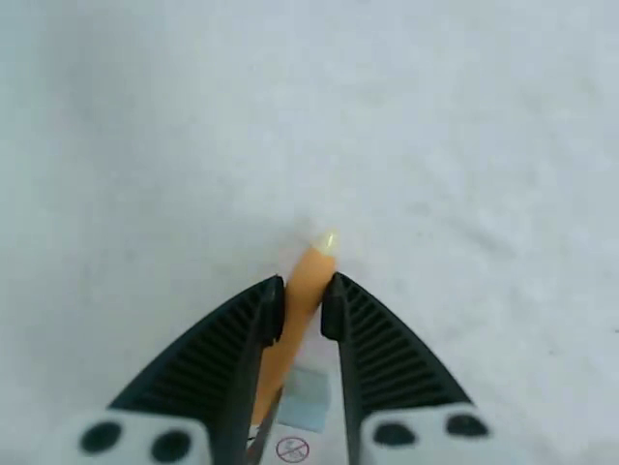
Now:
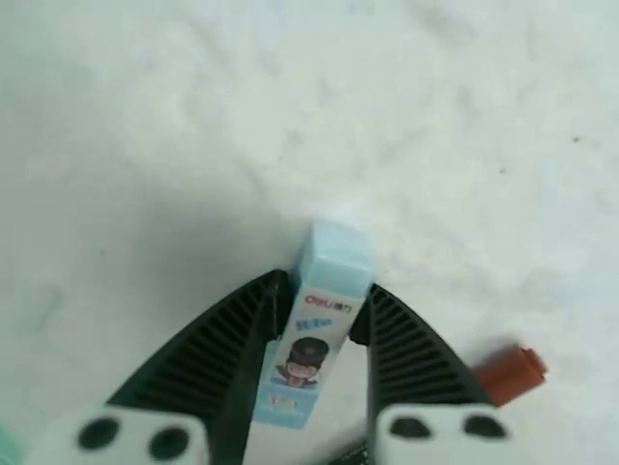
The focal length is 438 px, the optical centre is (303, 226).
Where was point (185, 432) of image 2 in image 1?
on the gripper
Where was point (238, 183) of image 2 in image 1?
hidden
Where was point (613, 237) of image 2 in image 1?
out of view
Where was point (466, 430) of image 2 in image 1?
on the gripper
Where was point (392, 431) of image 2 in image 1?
on the gripper
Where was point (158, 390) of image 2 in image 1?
on the gripper
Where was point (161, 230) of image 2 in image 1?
hidden
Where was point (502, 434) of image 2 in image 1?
on the gripper
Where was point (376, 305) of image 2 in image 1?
on the gripper
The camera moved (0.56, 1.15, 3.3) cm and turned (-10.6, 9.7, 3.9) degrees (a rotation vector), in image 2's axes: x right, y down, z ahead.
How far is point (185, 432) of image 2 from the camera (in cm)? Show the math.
Same point in image 1: it moves with the camera, so can't triangulate
Depth ≈ 7.5 cm
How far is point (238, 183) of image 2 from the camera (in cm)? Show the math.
Same point in image 1: hidden, so can't triangulate
Depth ≈ 13.1 cm
